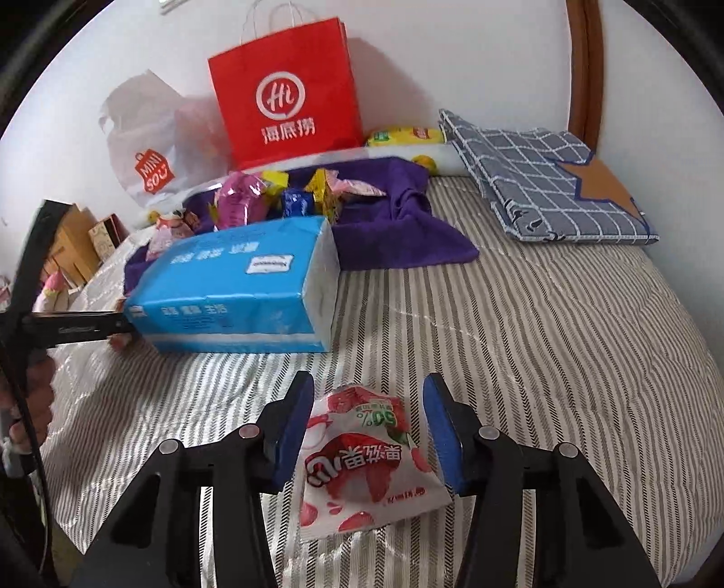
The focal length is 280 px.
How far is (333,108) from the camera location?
0.343 meters

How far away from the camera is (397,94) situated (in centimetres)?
40.5

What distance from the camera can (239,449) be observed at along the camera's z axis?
6.7 centimetres

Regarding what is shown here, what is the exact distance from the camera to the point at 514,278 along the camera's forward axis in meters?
0.203

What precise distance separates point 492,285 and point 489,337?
0.168 ft

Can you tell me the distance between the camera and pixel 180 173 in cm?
37.9

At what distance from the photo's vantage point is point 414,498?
0.318 ft

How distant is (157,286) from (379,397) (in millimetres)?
165

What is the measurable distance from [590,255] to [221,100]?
1.866 ft

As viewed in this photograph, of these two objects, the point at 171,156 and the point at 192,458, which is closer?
the point at 192,458

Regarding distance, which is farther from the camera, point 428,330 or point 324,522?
point 428,330

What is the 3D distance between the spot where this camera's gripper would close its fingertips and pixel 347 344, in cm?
5.3

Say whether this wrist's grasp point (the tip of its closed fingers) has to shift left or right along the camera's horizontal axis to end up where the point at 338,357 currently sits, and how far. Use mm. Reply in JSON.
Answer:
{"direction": "left", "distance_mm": 20}

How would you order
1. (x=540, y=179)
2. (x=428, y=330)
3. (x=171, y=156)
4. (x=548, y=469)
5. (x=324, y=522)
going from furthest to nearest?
(x=171, y=156) → (x=540, y=179) → (x=428, y=330) → (x=324, y=522) → (x=548, y=469)

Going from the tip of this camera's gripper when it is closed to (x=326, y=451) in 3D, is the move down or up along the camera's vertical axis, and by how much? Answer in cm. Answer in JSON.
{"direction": "down", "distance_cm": 2.6}

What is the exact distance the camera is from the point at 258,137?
381mm

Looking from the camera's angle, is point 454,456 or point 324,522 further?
point 324,522

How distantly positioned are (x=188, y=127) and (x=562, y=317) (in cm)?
59.9

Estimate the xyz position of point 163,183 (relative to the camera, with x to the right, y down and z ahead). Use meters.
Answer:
(-0.391, -0.238, 0.386)

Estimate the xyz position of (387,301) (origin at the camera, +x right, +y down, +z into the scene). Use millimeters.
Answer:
(14, -5, 202)

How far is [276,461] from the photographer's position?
0.068 m

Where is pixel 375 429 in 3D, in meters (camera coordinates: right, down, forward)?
(0.003, 0.053, 0.115)

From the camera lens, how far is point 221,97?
0.316 meters

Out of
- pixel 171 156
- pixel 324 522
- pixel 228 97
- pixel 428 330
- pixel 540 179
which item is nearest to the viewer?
pixel 324 522

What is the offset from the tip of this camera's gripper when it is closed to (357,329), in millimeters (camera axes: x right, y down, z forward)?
(-8, -22, 56)

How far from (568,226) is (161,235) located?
44.1cm

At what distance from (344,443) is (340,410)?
18 mm
